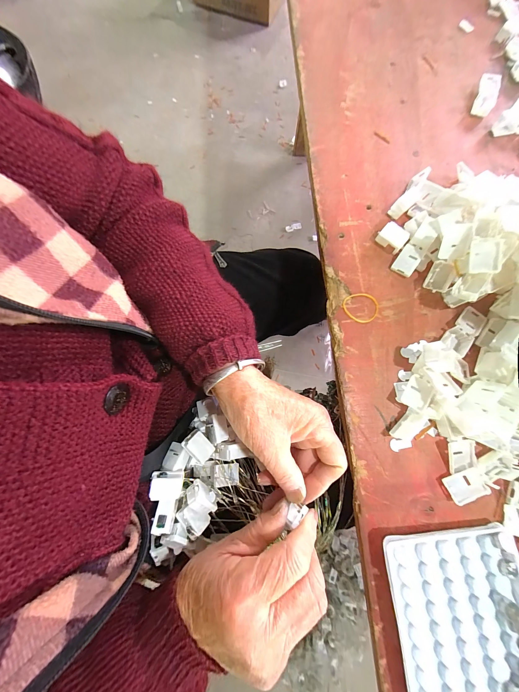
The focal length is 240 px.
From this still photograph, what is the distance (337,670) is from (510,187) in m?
0.87

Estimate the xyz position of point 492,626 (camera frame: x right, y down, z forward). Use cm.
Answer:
(16.0, 19.3, 16.5)

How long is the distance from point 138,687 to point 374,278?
35.7 centimetres

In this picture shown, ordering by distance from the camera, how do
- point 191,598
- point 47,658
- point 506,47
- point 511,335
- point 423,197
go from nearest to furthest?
1. point 47,658
2. point 191,598
3. point 511,335
4. point 423,197
5. point 506,47

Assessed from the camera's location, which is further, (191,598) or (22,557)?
(191,598)

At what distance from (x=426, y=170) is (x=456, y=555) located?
337 millimetres

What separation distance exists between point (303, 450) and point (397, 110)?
392 millimetres

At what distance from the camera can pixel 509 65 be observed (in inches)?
11.73

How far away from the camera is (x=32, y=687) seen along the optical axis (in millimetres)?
93

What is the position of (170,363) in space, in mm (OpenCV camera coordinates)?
(-92, 18, 250)

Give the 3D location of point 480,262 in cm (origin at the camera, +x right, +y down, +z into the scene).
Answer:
(17.8, -6.7, 19.4)

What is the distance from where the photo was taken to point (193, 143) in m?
0.97

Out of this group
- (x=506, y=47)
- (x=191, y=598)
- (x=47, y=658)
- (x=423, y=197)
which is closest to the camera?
(x=47, y=658)

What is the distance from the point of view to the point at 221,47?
1.08 meters

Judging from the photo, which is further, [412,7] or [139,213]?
[412,7]

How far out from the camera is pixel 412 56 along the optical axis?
306 millimetres

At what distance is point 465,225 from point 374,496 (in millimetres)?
233

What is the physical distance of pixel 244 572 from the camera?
0.16m

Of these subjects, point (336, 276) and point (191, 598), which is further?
point (336, 276)

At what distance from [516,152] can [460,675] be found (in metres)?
0.48

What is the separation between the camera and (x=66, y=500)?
0.431 ft

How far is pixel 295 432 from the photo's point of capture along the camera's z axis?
183 mm

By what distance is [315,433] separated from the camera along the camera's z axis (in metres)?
0.18
